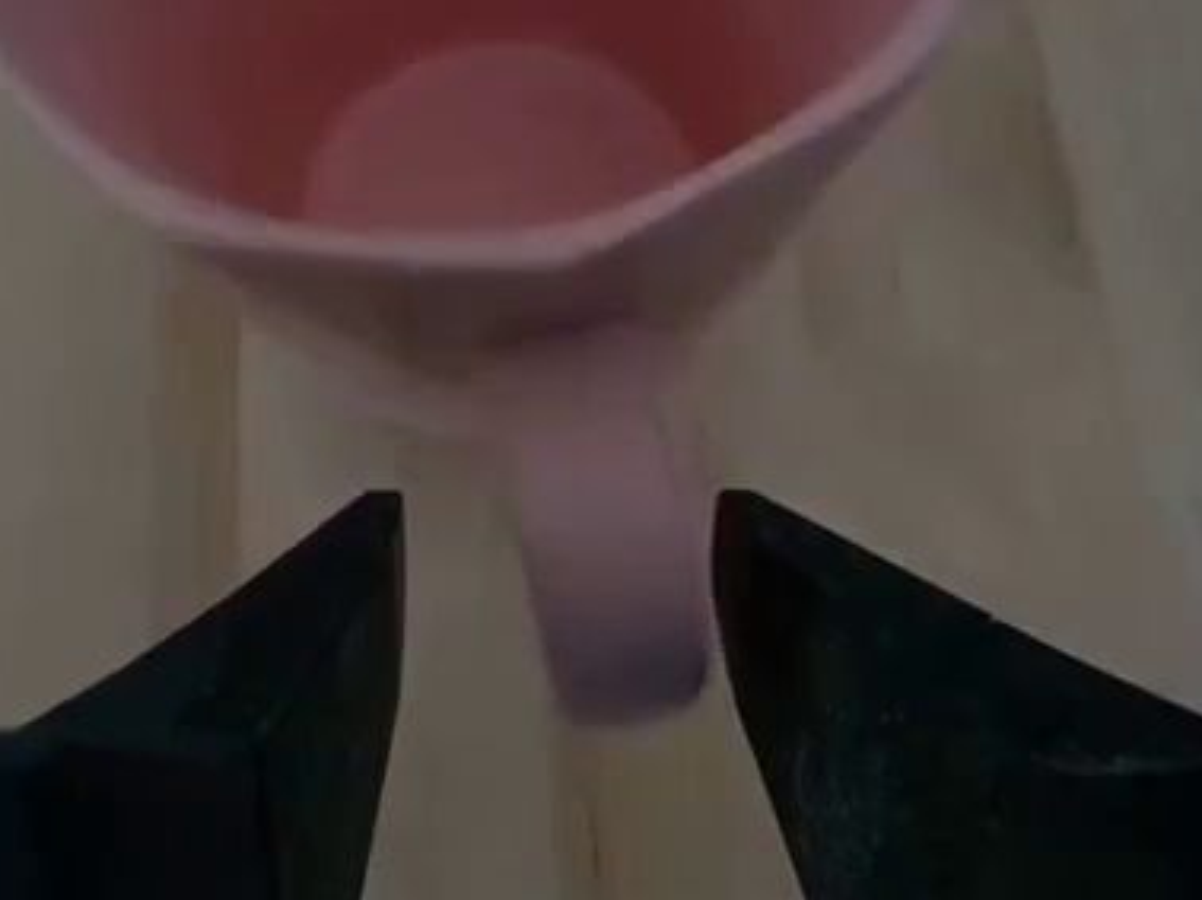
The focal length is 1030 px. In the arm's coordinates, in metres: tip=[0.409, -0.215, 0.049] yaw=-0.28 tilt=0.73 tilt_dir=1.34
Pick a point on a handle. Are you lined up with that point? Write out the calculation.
Handle: pixel (608, 497)
Going straight down, the gripper lands at: (574, 546)
Offset right in the image ≈ 0.002 m
Offset up in the image ≈ -0.003 m
Image right, in the arm's axes = (cos(yaw), sin(yaw)) = (cos(-0.28), sin(-0.28)) = (0.961, -0.276)
Image up, in the arm's axes = (-sin(yaw), cos(yaw)) = (0.276, 0.961)
Move = offset right · image right + offset up · image up = 0.002 · (0.961, -0.276) + (-0.003) · (0.276, 0.961) = (0.001, -0.003) m
Target = tip + move = (0.409, -0.215) + (0.001, -0.003) = (0.410, -0.218) m
Length of the move = √(0.001² + (-0.003)²) = 0.003 m
Lined up (within 0.02 m)? 0.003 < 0.02, so yes
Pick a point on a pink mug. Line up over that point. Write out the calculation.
Pink mug: pixel (465, 42)
Going straight down, the gripper lands at: (574, 546)
Offset right in the image ≈ -0.013 m
Offset up in the image ≈ 0.090 m
Image right, in the arm's axes = (cos(yaw), sin(yaw)) = (cos(-0.28), sin(-0.28)) = (0.961, -0.276)
Image up, in the arm's axes = (-sin(yaw), cos(yaw)) = (0.276, 0.961)
Move = offset right · image right + offset up · image up = -0.013 · (0.961, -0.276) + 0.090 · (0.276, 0.961) = (0.012, 0.090) m
Target = tip + move = (0.409, -0.215) + (0.012, 0.090) = (0.421, -0.125) m
Length of the move = √(0.012² + 0.090²) = 0.091 m
Lined up before moving (within 0.02 m)? 0.091 ≥ 0.02, so no
